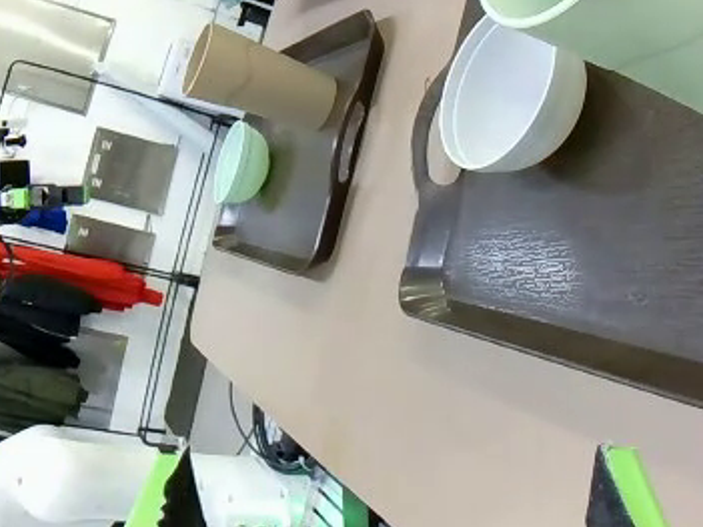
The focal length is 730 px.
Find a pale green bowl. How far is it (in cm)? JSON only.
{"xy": [243, 157], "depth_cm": 89.4}
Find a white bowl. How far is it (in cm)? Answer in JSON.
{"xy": [515, 87], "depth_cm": 47.5}
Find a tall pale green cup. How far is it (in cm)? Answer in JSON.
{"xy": [643, 15], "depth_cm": 21.5}
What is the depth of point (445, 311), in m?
0.504
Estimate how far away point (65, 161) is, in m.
3.972
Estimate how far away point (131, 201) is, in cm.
425.7
